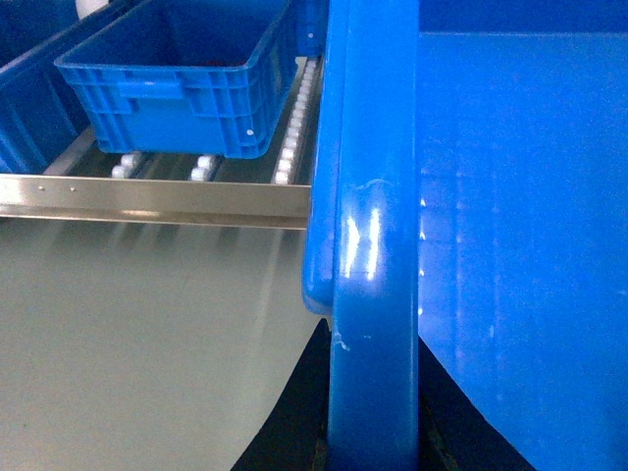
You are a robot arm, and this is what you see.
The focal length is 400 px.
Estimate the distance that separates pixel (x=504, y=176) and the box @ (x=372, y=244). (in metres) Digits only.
0.198

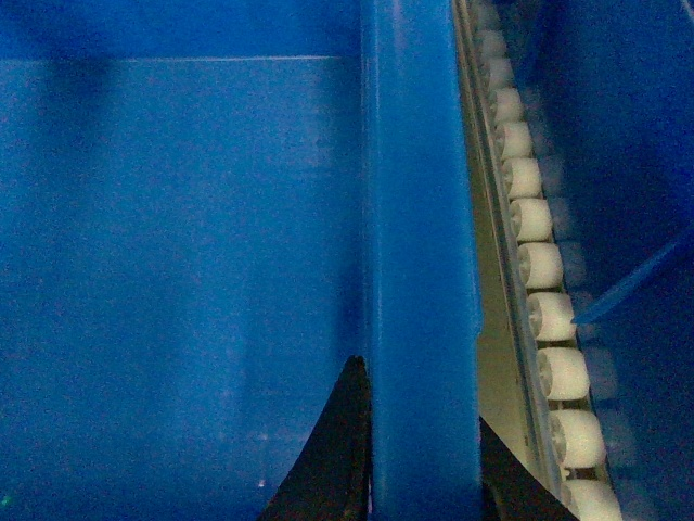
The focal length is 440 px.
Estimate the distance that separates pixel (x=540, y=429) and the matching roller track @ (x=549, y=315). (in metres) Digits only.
0.071

